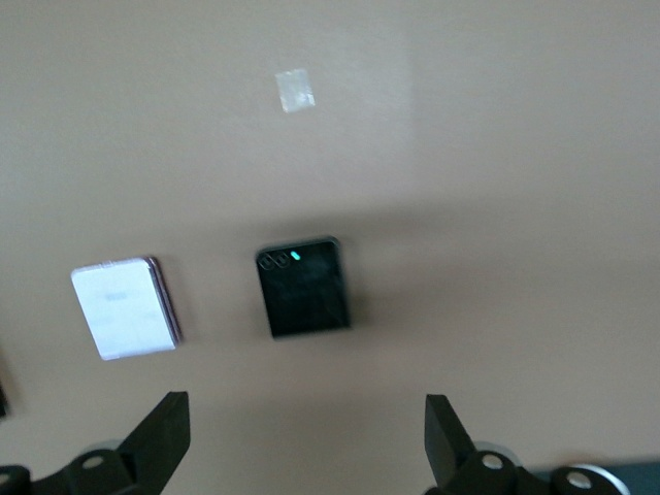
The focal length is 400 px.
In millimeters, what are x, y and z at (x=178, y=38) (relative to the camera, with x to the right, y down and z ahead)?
(-121, -167, 310)

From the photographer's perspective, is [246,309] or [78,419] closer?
[246,309]

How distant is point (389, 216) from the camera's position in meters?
0.34

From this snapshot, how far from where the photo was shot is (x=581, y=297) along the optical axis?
34.7 cm

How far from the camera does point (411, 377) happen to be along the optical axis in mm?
371

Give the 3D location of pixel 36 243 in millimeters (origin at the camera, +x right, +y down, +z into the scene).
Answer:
(-266, -7, 355)

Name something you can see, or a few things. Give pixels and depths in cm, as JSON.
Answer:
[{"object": "pale lavender-white phone", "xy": [124, 307], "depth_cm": 35.1}]

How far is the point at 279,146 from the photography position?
327mm

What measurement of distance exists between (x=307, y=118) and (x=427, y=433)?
0.25m

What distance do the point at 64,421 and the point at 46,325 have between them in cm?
10.3

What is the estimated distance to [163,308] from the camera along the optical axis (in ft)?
1.15

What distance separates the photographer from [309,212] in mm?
340

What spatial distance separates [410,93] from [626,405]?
0.35 meters

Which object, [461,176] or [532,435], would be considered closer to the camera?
[461,176]

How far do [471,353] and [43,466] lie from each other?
0.45m

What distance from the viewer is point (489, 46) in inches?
11.95

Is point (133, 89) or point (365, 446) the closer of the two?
point (133, 89)

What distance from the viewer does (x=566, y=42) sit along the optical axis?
0.30m
